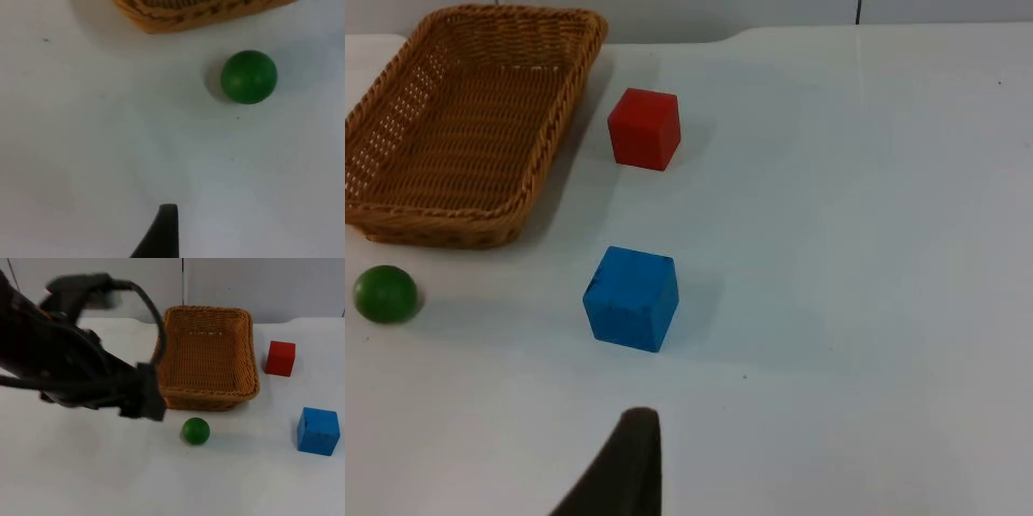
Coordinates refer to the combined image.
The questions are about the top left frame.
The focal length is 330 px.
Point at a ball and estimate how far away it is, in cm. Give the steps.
Pixel: (249, 76)
Edge pixels: (220, 77), (277, 77)
Size in the image = 277 − 220 = 57 px
True size ≈ 4.3 cm
Depth = focal length × true size / size in the image = 330 × 4.3 / 57 = 24.9 cm
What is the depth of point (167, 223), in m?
0.096
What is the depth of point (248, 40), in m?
0.296
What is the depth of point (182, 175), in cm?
26.2
